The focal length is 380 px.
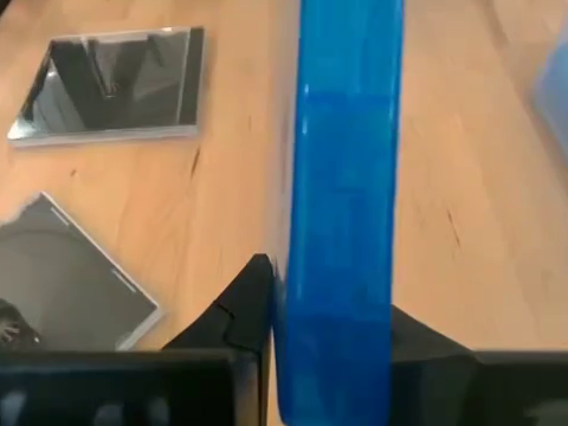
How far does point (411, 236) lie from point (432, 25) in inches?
8.51

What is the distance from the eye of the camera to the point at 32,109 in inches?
11.67

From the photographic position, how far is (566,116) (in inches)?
10.46

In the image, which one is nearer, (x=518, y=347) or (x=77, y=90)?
(x=518, y=347)

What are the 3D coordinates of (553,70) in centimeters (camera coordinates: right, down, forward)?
(18.3, -9.7, 27.3)

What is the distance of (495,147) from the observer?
26.8 cm

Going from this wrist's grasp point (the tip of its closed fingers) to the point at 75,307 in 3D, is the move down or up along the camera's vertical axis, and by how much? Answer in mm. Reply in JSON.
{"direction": "down", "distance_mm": 35}

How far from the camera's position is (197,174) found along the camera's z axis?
26.0 centimetres

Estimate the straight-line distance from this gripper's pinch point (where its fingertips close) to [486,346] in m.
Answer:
0.142

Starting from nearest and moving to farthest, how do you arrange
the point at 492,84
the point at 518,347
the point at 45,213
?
the point at 518,347
the point at 45,213
the point at 492,84

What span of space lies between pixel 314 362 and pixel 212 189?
206mm

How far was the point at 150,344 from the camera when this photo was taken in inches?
7.83

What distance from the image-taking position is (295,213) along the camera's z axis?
5.9 cm

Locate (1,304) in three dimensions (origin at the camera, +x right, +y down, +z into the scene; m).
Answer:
(-0.164, 0.053, 0.209)

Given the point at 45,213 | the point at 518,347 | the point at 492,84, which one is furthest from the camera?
the point at 492,84

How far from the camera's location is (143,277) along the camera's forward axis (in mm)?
219

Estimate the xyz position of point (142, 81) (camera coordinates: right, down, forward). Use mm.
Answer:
(-118, -110, 309)

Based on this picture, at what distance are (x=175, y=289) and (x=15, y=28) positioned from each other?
1.131 feet

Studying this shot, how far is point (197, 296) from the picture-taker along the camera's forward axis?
0.700ft

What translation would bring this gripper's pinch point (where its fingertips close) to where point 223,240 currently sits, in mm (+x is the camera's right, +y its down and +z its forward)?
(-40, -1, 122)

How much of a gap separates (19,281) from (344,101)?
23.8 centimetres

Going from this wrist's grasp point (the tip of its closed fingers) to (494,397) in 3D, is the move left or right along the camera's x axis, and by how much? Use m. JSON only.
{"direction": "right", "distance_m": 0.018}

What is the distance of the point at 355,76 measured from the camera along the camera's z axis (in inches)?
2.27

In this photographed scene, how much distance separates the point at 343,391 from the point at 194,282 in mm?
173

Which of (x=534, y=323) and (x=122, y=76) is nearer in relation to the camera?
(x=534, y=323)

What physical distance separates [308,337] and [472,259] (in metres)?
0.197
